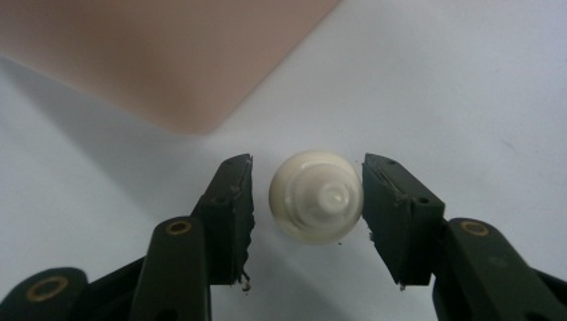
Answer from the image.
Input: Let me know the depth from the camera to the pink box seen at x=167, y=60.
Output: 75 mm
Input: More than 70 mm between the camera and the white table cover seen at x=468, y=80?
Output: Yes
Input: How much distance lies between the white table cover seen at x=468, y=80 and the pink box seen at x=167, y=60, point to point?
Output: 144 mm
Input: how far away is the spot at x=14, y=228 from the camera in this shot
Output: 144 mm
